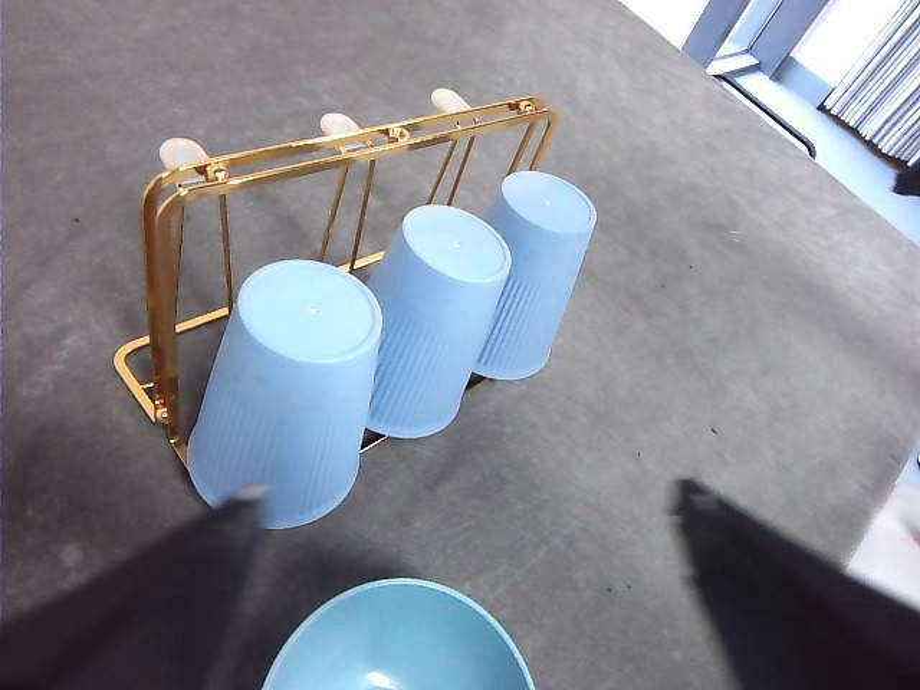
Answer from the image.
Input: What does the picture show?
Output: The picture shows a gold-coloured rack holding upside-down light blue cups on a grey table, with a blue bowl in front.
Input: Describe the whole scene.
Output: Three light blue cups are upside down on a gold-coloured wire rack, which stands on a dark grey surface. A blue bowl is partly visible at the bottom edge, between two blurry dark shapes that look like gripper fingers. Part of a bright floor shows past the table's edge at the upper right.
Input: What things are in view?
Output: Three light blue cups, a gold-coloured wire rack, a blue bowl and a grey tabletop are in view.
Input: In the wrist image, what vertical offset does the bowl seen at 396,638 have from the end effector's pointing axis? A rough figure will do.
Output: 17cm down
Input: Does the bowl seen at 396,638 lie on the left-hand or right-hand side of the gripper?
Output: left
